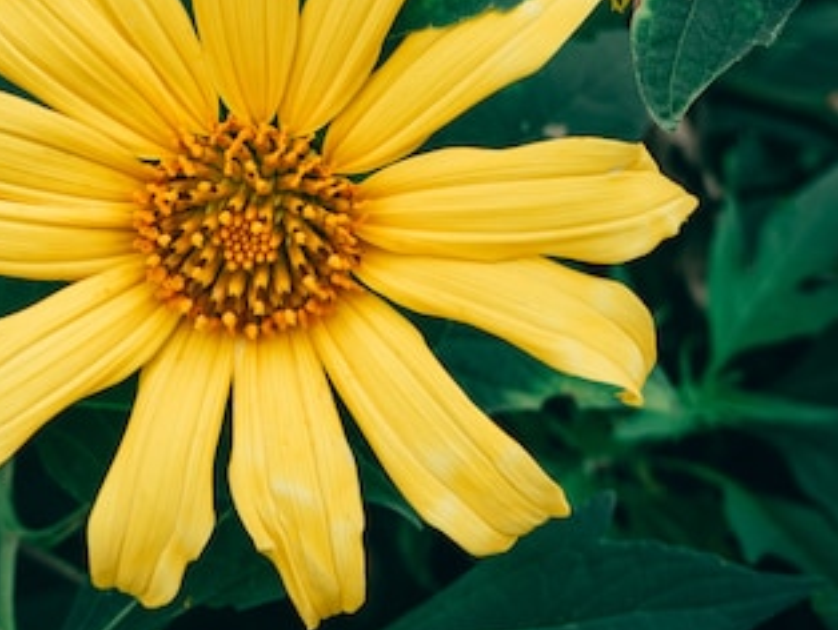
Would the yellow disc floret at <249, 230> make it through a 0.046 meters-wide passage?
Yes
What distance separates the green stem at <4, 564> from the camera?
0.336 meters
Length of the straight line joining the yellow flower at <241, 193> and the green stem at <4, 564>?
0.059 meters
